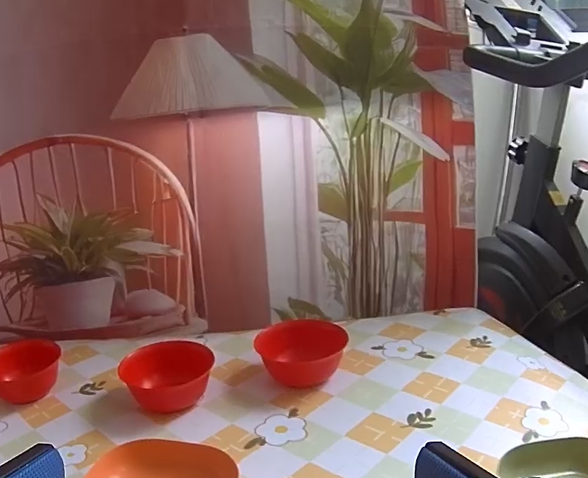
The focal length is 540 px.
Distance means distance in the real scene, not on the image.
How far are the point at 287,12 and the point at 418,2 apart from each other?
235 mm

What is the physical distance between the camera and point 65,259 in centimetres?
84.9

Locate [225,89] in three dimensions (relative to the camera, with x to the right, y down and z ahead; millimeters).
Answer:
(-103, -235, 829)

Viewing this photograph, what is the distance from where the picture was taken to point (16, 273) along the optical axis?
32.71 inches

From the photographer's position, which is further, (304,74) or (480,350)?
(304,74)

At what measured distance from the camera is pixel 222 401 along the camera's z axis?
632 mm

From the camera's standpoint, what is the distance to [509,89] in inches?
50.79

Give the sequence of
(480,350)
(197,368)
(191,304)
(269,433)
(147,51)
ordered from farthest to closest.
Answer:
1. (191,304)
2. (147,51)
3. (480,350)
4. (197,368)
5. (269,433)

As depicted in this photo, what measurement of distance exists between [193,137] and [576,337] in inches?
29.09

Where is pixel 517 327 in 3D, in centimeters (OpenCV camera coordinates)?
(45.1, 16.3, 101.6)

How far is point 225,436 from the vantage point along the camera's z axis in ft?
1.848

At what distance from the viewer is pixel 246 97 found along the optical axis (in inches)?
33.10

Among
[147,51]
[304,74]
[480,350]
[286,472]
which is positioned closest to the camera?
[286,472]

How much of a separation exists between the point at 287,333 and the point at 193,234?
0.271 meters

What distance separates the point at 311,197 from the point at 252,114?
0.172 metres

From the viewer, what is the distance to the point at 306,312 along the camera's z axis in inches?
38.19

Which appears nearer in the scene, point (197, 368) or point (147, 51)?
point (197, 368)

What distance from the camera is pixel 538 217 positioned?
96.2cm

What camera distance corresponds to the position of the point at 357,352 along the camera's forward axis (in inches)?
28.88

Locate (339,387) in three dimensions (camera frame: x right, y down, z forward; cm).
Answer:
(5.8, 18.0, 65.2)

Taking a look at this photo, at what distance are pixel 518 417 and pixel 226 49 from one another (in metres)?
0.657

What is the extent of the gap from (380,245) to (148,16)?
0.545 meters

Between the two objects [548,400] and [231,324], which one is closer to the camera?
[548,400]
